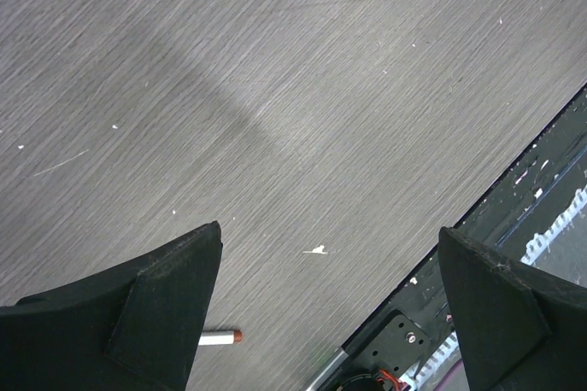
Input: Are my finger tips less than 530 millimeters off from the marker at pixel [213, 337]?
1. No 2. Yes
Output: 2
